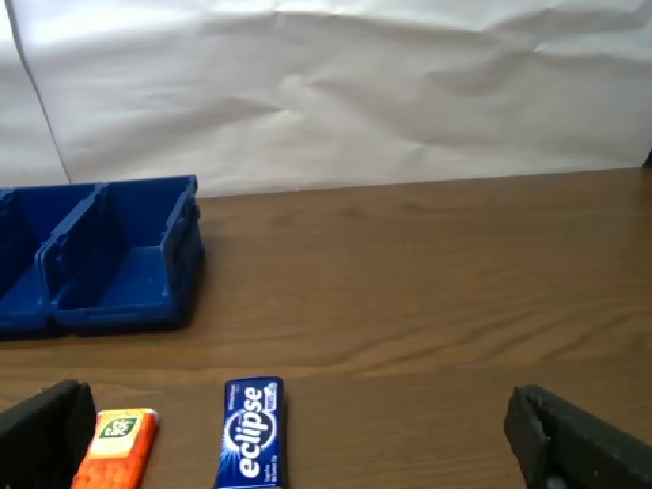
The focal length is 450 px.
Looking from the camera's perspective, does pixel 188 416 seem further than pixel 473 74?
No

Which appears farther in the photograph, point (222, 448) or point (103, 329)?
point (103, 329)

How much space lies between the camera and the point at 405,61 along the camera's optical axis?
1.786ft

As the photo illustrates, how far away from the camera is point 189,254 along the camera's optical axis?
411 millimetres

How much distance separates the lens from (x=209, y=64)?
51.7 cm

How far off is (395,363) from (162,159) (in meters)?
0.409

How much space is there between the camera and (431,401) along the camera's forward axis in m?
0.305

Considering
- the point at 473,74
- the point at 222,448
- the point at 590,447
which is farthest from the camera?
the point at 473,74

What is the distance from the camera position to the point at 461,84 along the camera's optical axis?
56.7cm

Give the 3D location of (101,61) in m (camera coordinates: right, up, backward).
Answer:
(-0.260, 0.211, -0.501)

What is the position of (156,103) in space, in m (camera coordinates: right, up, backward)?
(-0.207, 0.172, -0.534)

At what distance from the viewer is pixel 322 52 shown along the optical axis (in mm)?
527

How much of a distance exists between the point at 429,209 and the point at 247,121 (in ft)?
0.833

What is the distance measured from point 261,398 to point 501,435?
0.501 feet

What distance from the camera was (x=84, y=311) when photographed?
1.130 ft

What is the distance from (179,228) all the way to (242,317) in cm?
9.5

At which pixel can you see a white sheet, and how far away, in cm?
(348,95), 55.8 cm

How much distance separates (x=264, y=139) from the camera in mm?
575
